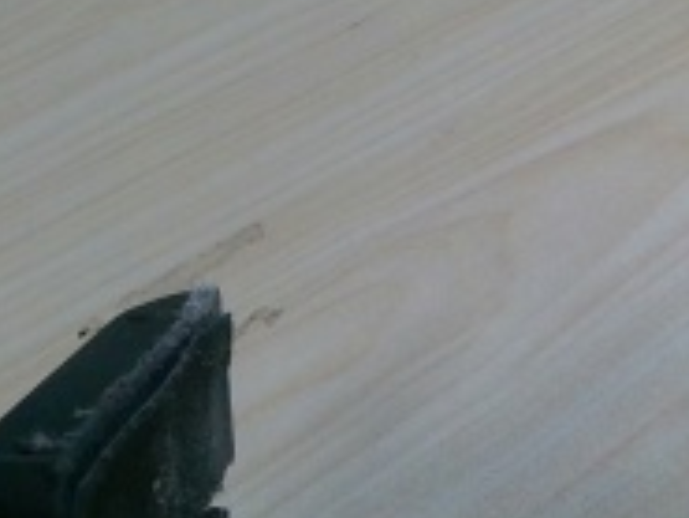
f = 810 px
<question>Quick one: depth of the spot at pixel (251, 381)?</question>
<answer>Around 18.7 cm.</answer>
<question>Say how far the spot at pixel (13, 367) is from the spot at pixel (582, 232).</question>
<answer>That's roughly 14.2 cm.</answer>
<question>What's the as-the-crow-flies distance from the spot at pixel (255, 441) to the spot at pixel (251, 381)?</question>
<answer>Approximately 1.5 cm.</answer>
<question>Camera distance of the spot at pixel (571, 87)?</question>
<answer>Looks like 21.3 cm.</answer>
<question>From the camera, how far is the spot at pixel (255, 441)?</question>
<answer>That's 17.8 cm.</answer>
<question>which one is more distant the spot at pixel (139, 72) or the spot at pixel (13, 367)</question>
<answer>The spot at pixel (139, 72), I'd say.</answer>
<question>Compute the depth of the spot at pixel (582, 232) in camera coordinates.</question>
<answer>18.4 cm, roughly.</answer>
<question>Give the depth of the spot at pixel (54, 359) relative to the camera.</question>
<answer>Close to 20.8 cm.</answer>
